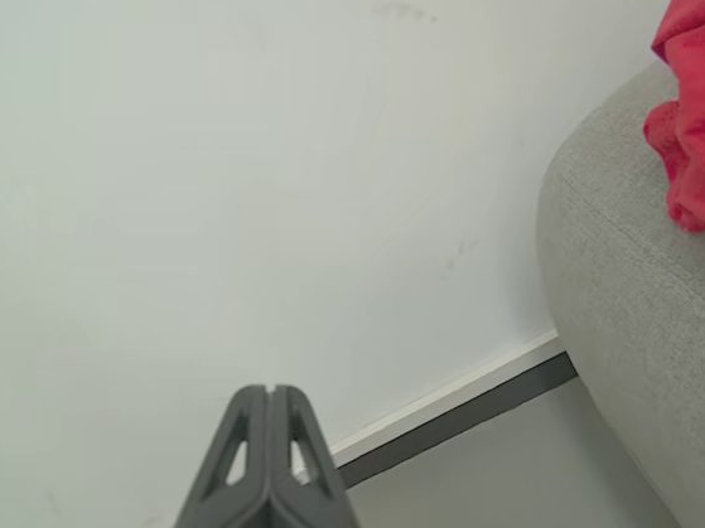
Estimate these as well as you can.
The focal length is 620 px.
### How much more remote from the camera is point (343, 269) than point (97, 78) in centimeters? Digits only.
10.6

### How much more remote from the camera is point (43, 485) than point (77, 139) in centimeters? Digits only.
15.9

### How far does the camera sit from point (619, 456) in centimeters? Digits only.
60.3

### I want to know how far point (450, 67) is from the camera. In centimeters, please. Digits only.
55.1

